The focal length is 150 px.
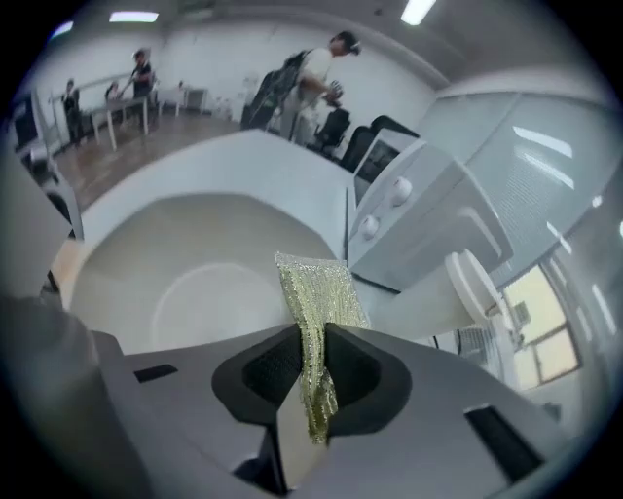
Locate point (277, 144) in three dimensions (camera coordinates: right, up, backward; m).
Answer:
(-0.174, 0.496, -0.595)

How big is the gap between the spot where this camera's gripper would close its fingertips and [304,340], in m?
0.015

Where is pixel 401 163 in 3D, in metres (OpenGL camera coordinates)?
(0.133, 0.135, -0.190)

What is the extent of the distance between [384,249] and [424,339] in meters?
0.248

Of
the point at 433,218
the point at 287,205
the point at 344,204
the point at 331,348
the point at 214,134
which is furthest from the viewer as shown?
the point at 214,134

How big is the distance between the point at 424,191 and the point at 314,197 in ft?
1.068

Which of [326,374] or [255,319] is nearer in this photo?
[326,374]

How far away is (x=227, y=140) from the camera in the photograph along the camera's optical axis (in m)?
0.458

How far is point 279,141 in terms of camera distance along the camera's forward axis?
2.075 ft

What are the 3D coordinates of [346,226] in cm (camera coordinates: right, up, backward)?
(8.6, 6.6, -39.9)

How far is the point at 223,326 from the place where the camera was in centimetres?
15.6

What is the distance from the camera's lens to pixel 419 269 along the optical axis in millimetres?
223

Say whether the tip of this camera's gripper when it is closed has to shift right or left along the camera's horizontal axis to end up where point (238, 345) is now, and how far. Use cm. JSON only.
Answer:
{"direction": "left", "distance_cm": 3.2}

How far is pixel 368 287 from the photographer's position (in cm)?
28.8

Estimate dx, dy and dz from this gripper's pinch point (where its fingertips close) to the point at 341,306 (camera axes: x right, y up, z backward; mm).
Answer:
(28, 7, -10)

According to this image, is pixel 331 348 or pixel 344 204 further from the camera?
pixel 344 204

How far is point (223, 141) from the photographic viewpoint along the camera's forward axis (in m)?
0.445

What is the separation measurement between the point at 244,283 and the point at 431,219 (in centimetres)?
26.9

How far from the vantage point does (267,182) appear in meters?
0.383

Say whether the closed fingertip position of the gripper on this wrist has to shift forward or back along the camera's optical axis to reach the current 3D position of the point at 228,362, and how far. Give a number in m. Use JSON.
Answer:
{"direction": "back", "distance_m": 0.059}

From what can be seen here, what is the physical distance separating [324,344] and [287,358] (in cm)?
3.1

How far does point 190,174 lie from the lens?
287 millimetres

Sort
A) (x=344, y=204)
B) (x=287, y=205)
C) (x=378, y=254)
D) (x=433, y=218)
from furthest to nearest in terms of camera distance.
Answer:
(x=344, y=204)
(x=287, y=205)
(x=378, y=254)
(x=433, y=218)

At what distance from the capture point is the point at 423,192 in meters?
0.145

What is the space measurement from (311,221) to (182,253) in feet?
0.888

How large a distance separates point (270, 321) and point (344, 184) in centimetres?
57.1

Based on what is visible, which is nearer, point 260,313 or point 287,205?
point 260,313
